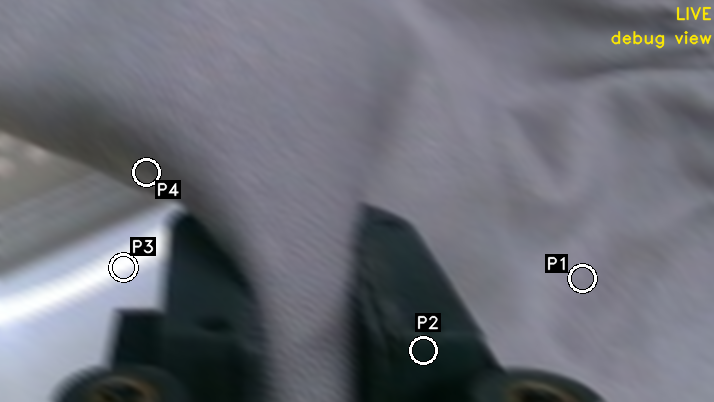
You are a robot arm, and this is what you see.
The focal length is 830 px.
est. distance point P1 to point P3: 17.2 cm
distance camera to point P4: 9.5 cm
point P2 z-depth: 7.9 cm
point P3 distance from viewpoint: 29.0 cm
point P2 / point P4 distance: 3.8 cm
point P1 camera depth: 17.6 cm
